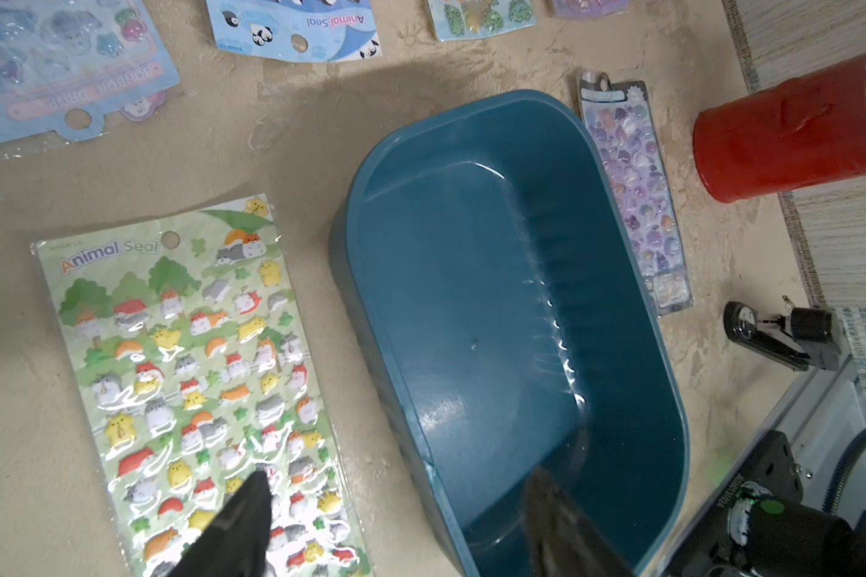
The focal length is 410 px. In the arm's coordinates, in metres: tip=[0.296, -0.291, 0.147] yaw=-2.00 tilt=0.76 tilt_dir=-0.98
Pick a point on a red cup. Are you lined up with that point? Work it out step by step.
Red cup: at (786, 133)
Spot straight below the gripper: (288, 397)
Offset right in the image ≈ 0.378 m
Offset up in the image ≈ 0.178 m
Image right, in the arm's axes = (cos(yaw), sin(yaw)) = (cos(-2.00), sin(-2.00)) = (-0.416, -0.909)
Image up, in the arm's axes = (-sin(yaw), cos(yaw)) = (0.909, -0.416)
Move = offset right · image right + offset up · image up = 0.378 · (-0.416, -0.909) + 0.178 · (0.909, -0.416) = (0.005, -0.418) m
Target = tip + move = (0.296, -0.291) + (0.005, -0.418) = (0.301, -0.709) m
Distance to move = √(0.005² + (-0.418)²) = 0.418 m
Lined up (within 0.02 m)? 0.418 ≥ 0.02, so no
